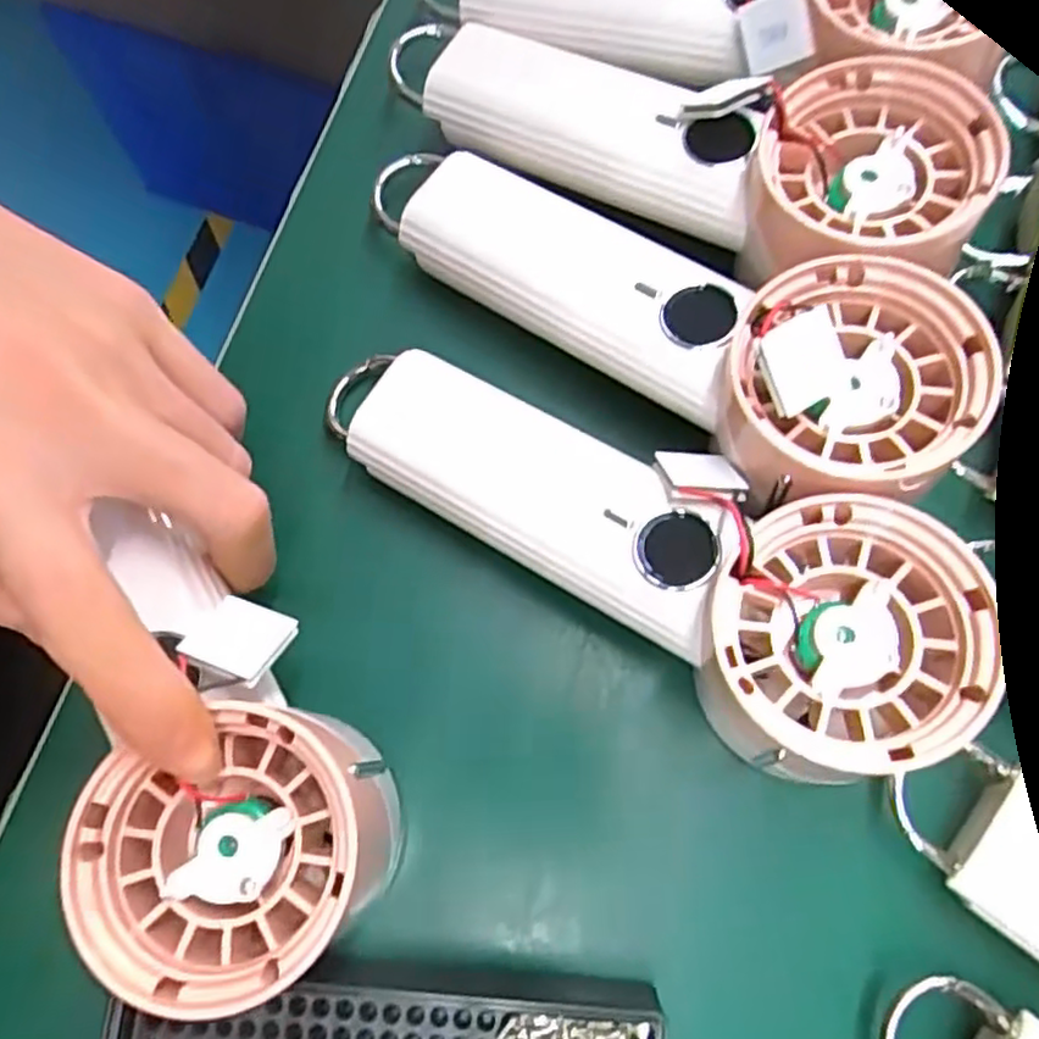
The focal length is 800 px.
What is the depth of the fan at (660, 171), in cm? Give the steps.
Endpoints: (400, 94), (1008, 139)
Actual size ≈ 19.3 cm
Apparent size = √((1008 - 400)² + (139 - 94)²) = 610 px
Distance from the camera = focal length · actual size / apparent size = 800 · 19.3 / 610 = 25.3 cm
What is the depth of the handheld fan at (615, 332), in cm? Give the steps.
Endpoints: (375, 215), (1001, 369)
Actual size ≈ 18.8 cm
Apparent size = √((1001 - 375)² + (369 - 215)²) = 645 px
Distance from the camera = focal length · actual size / apparent size = 800 · 18.8 / 645 = 23.3 cm
